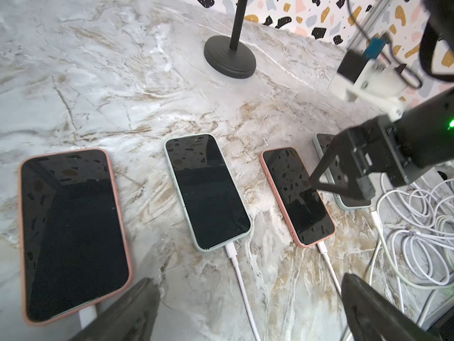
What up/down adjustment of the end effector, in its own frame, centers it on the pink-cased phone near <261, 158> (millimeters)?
Go 22 mm down.
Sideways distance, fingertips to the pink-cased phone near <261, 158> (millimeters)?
Should be 19 mm to the right.
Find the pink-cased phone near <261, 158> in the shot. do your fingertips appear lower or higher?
In the shot, the fingertips appear lower than the pink-cased phone near <261, 158>.
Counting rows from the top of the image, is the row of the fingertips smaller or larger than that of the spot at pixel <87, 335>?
The row number is smaller for the fingertips.
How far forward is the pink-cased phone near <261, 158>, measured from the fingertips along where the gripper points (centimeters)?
Roughly 21.6 cm.
